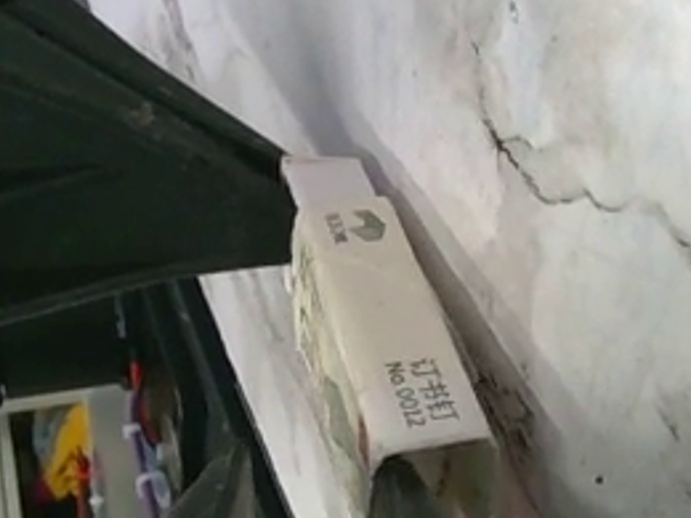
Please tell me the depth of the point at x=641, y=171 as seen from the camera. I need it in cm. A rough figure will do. 11 centimetres.
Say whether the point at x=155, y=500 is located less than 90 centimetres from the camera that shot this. Yes.
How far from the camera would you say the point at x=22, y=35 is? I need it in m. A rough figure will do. 0.17 metres.
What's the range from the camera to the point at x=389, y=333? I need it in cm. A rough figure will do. 15 centimetres.
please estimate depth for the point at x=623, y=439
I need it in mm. 120 millimetres.
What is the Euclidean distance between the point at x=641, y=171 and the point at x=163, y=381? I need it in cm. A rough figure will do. 31 centimetres.
